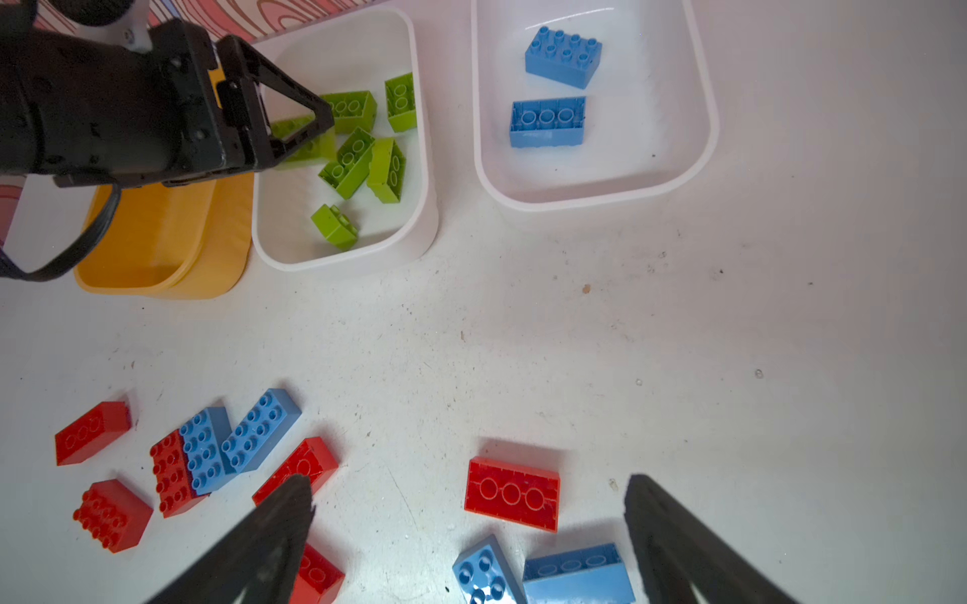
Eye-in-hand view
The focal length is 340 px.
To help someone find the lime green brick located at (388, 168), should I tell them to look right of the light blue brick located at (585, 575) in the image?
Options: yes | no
no
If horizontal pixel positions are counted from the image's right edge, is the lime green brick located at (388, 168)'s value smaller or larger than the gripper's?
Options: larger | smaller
larger
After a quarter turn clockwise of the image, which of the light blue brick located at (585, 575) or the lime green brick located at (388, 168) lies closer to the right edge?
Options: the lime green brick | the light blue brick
the lime green brick
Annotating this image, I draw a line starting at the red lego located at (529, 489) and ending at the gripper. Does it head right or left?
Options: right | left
left
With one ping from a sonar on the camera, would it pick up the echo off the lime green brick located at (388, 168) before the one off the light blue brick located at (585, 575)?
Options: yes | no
no
